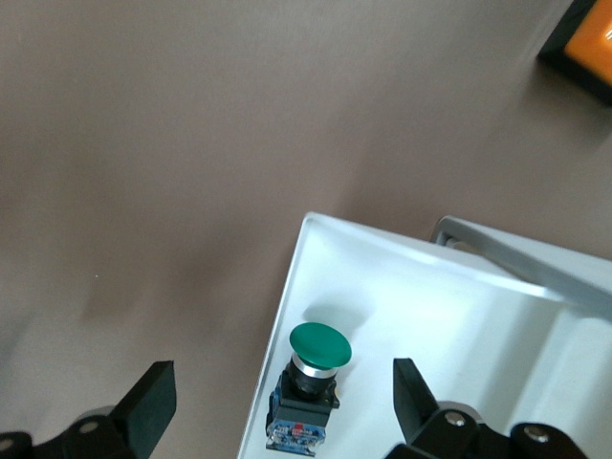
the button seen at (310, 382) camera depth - 9 in.
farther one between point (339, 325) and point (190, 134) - Point (190, 134).
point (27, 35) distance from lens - 10 in.
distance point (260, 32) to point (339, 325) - 9 in.
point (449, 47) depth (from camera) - 11 in.
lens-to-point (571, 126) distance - 12 in.
